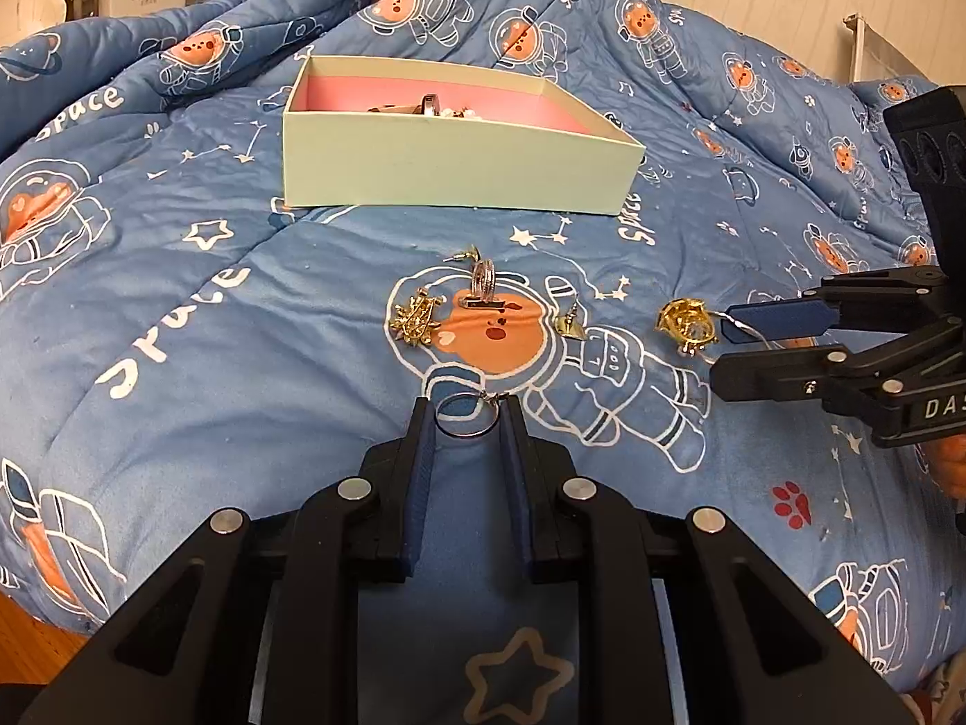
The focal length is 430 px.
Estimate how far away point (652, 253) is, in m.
0.233
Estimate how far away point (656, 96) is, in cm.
50.2
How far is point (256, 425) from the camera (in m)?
0.102
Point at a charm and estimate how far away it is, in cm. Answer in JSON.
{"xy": [683, 325], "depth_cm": 15.7}
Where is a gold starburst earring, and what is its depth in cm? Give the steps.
Pixel: (416, 318)
Endpoints: (394, 307), (438, 324)
Apparent span = √((438 - 394)² + (324 - 307)²) = 47 px
True span ≈ 1.7 cm
Distance from the camera = focal length · true span / apparent span = 430 · 1.7 / 47 = 15.6 cm
